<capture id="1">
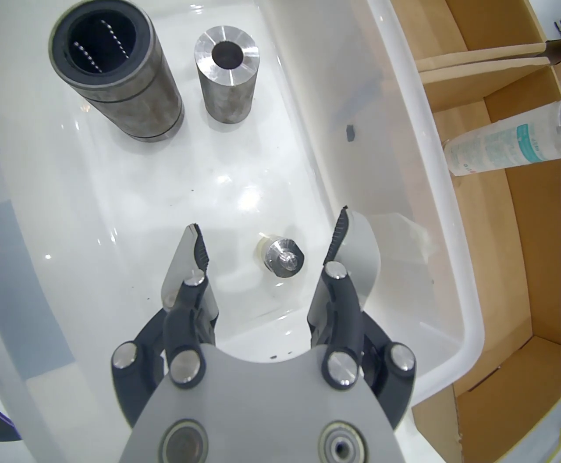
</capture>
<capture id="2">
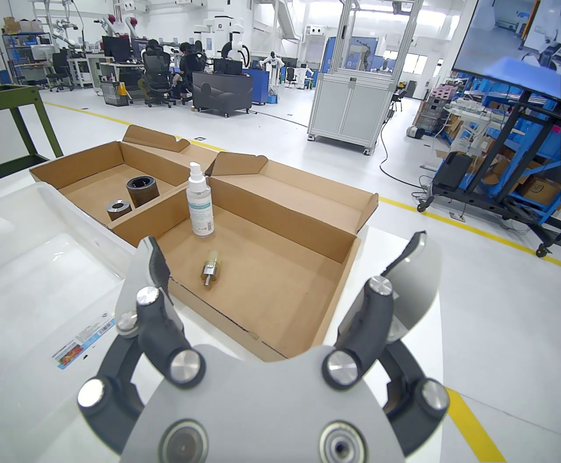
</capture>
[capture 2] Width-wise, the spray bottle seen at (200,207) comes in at 41 millimeters.
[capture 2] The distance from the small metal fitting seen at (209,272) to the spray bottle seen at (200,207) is 118 millimeters.
